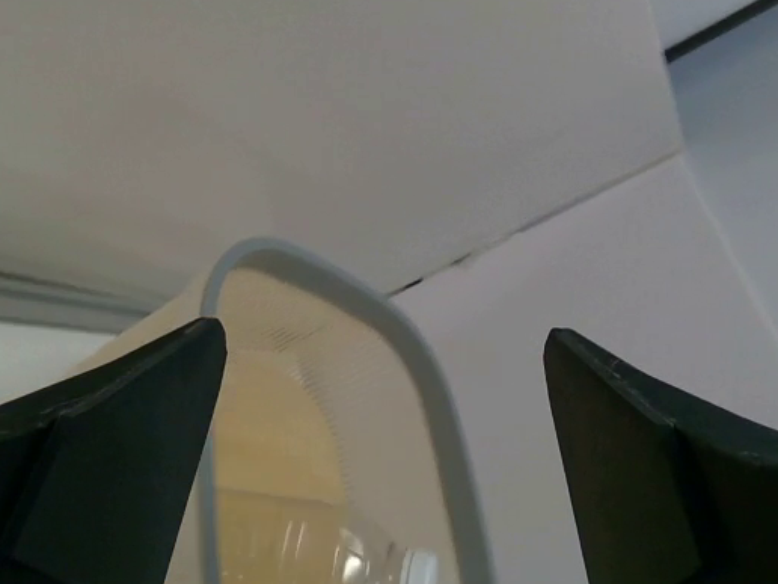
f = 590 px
Is 16 centimetres more than the distance from the fingertips to the labelled bottle at (306, 565)?
[A] Yes
[B] No
Answer: B
